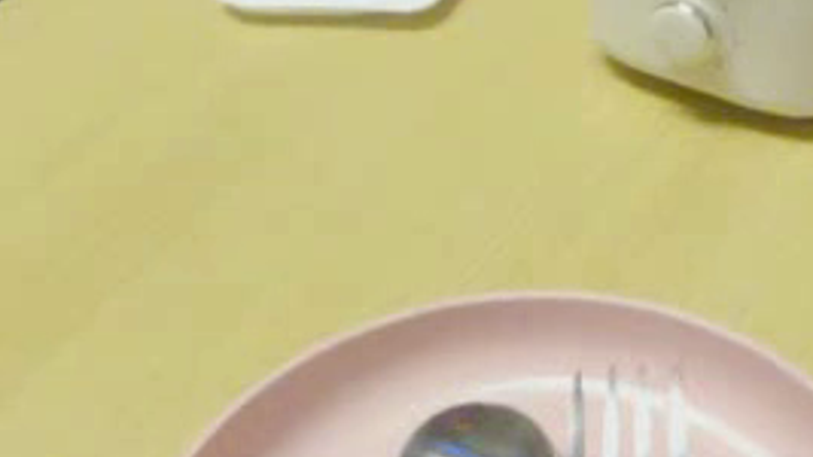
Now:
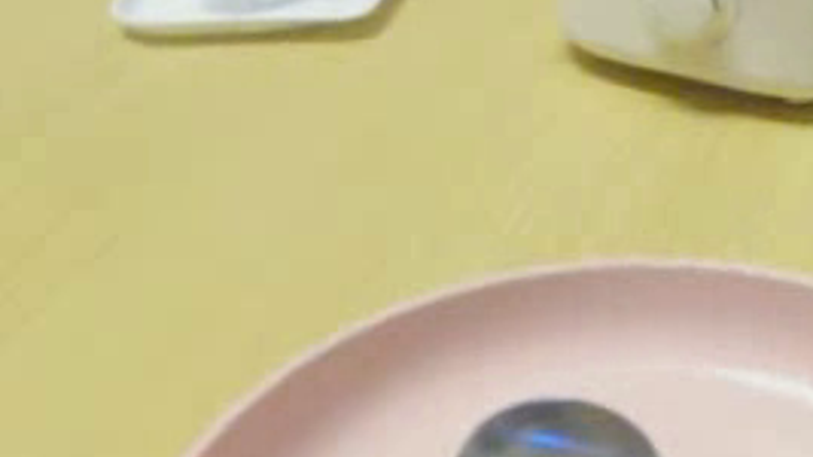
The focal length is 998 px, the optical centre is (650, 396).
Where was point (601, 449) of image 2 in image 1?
[510, 451]
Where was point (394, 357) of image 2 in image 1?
[369, 362]
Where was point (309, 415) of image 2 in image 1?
[296, 410]
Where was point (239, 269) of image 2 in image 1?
[285, 260]
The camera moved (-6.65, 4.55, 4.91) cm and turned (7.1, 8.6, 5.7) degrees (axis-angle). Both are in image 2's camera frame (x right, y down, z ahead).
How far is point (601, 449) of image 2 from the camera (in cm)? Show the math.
Match in image 1: (510, 451)
Lens distortion: too large to triangulate
Depth by eye: about 21.8 cm
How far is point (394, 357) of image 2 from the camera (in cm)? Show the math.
Match in image 1: (369, 362)
Lens distortion: small
With the camera's turn undone = (369, 362) rotated by (-7.1, -8.6, -5.7) degrees = (201, 525)
Shift in x = 201 - 394 = -193 px
Pixels from centre = 201 - 650 = -449 px
Depth = (focal length * move right - pixels from centre * move ahead) / shift = (998 * (-6.65) - (-449) * 4.91) / (-193) = (-6636.7 - (-2204.59)) / (-193) = -4432.11 / (-193) = 23.0 cm
